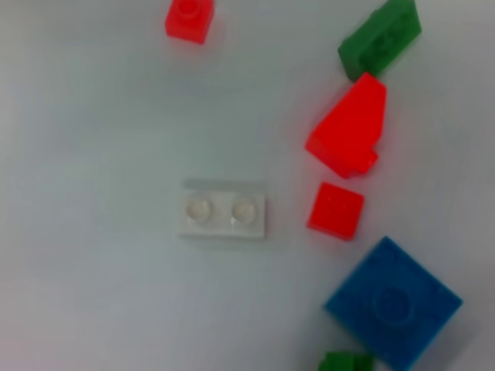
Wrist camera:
Q1. Width across the tiny red square block at column 338, row 205, please. I need it in millimeters. Format: JSON
A1. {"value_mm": 16}

Q2. Estimate the green block at column 391, row 29's real width, not how big it looks in the image. I need it in millimeters. Format: JSON
A2. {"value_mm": 18}

Q3. What is the maximum extent of the green block at column 391, row 29? I need it in millimeters. Format: JSON
A3. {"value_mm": 34}

Q4. The white block at column 214, row 211: how long? I need it in millimeters. Format: JSON
A4. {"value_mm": 30}

